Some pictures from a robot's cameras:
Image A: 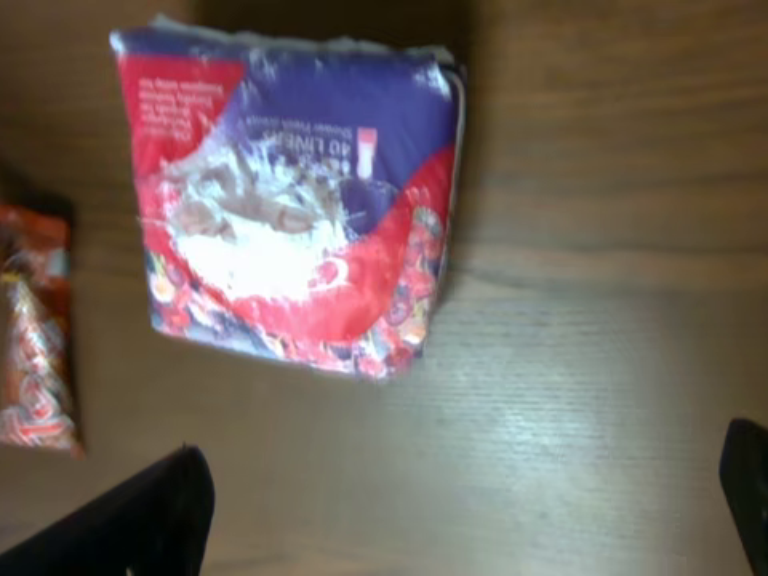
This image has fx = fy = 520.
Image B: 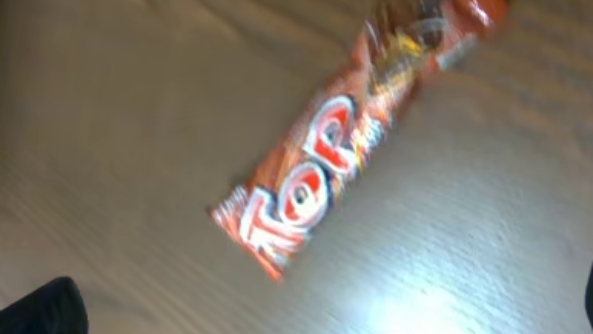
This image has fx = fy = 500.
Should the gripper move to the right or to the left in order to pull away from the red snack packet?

Left

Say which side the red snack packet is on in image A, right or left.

Left

